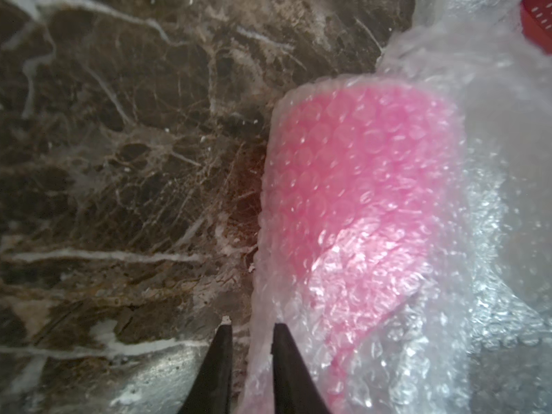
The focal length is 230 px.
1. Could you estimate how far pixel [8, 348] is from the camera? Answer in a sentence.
The distance between the lens and pixel [8, 348] is 8 cm.
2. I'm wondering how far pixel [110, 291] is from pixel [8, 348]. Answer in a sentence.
Pixel [8, 348] and pixel [110, 291] are 4 cm apart.
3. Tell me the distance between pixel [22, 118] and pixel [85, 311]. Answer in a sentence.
The straight-line distance between pixel [22, 118] and pixel [85, 311] is 8 cm.
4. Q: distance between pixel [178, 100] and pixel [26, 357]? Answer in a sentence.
From pixel [178, 100] to pixel [26, 357] it is 13 cm.
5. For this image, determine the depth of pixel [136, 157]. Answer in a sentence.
Seen from the camera, pixel [136, 157] lies at a depth of 11 cm.
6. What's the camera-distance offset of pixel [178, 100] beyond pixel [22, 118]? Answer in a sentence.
From the viewpoint, pixel [178, 100] is farther than pixel [22, 118] by approximately 4 cm.
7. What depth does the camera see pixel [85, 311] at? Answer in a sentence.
The estimated depth of pixel [85, 311] from the camera is 10 cm.
